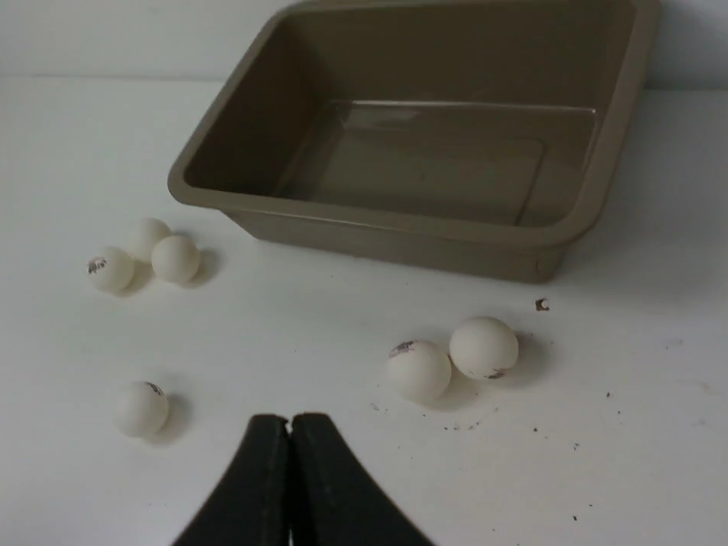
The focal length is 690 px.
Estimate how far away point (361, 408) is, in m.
0.460
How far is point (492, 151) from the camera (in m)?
0.547
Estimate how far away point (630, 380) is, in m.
0.407
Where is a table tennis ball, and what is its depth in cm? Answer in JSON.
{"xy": [483, 346], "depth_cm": 41.6}
